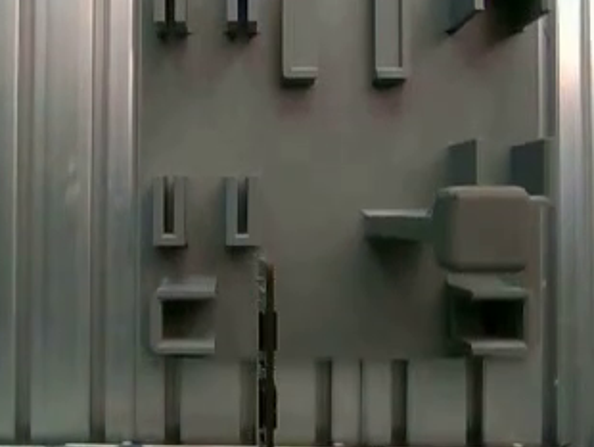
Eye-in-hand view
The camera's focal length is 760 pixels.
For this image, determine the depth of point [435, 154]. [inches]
15.8 inches or so.
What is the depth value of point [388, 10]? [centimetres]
Depth: 39.0 centimetres.
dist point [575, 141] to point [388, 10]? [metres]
Straight line: 0.122 metres.
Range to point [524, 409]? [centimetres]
It's 41.3 centimetres away.
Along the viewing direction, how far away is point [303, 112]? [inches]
15.5 inches or so.
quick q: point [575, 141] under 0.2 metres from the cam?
nope
